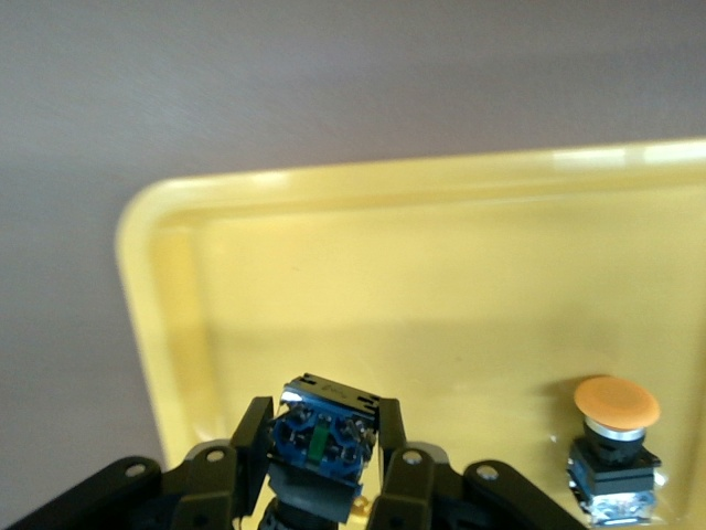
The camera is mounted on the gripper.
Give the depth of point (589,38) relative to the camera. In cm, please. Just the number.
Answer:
19.8
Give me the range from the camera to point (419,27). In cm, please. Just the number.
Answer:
19.8
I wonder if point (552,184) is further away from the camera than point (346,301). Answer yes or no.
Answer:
No.
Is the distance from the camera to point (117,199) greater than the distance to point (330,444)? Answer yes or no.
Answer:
Yes.
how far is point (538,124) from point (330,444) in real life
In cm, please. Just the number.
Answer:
17.5
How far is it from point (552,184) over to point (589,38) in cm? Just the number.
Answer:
7.3
